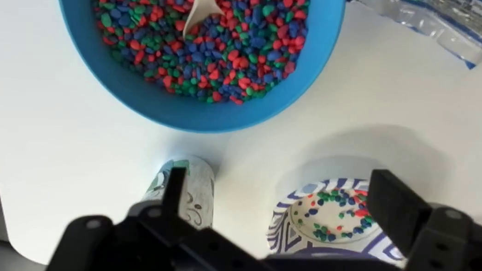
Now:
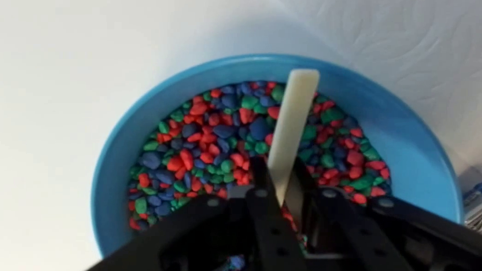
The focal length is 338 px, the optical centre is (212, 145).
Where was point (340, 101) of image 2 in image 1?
out of view
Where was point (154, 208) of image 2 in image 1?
[117, 20]
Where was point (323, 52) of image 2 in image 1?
out of view
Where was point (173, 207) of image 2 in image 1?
[132, 16]
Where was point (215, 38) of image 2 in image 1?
out of view
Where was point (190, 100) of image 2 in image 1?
out of view
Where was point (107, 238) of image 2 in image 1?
[87, 51]
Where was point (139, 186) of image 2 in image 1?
[100, 3]
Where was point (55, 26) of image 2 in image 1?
out of view
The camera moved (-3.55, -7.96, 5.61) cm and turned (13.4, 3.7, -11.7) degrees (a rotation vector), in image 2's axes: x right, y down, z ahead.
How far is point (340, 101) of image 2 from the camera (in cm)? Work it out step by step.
Same point in image 1: out of view, so can't triangulate
Estimated depth ≈ 16.5 cm
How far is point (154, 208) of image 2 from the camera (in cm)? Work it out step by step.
Same point in image 1: (117, 20)
Lens distortion: small
Corrected for the turn = (117, 20) rotated by (-13.4, -3.7, 11.7) degrees = (118, 85)
Parallax in y = 85 − 208 = -123 px
Pixels from centre = 85 − 145 = -60 px
Depth = (focal length × move down − pixels from centre × move ahead) / parallax = (338 × (-7.96) − (-60) × 5.61) / (-123) = (-2690.48 − (-336.6)) / (-123) = -2353.88 / (-123) = 19.1 cm
